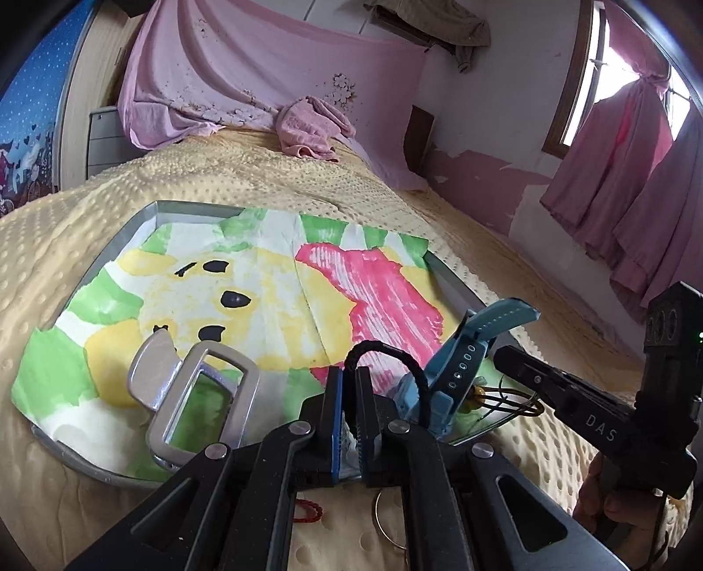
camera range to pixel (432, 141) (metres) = 1.50
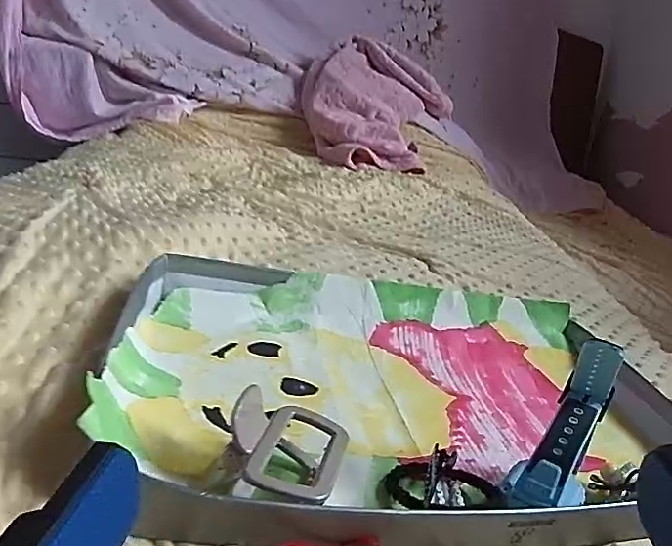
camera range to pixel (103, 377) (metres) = 0.25
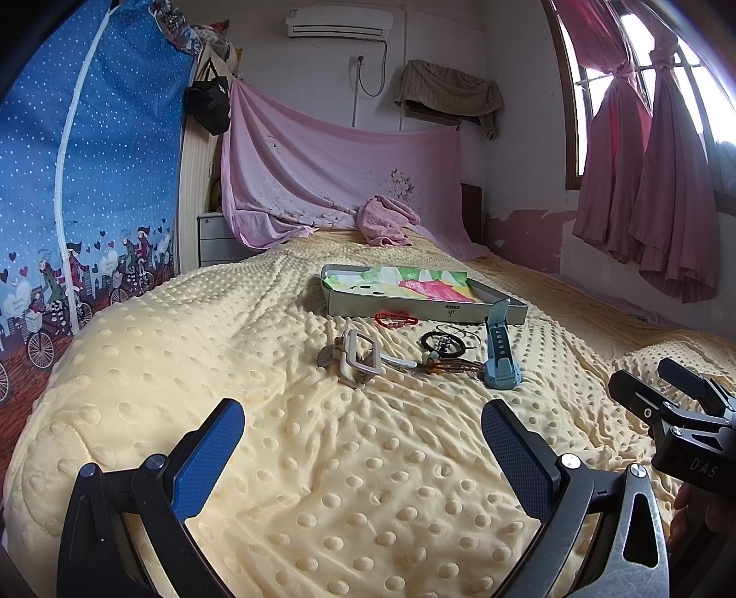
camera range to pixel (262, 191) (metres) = 1.44
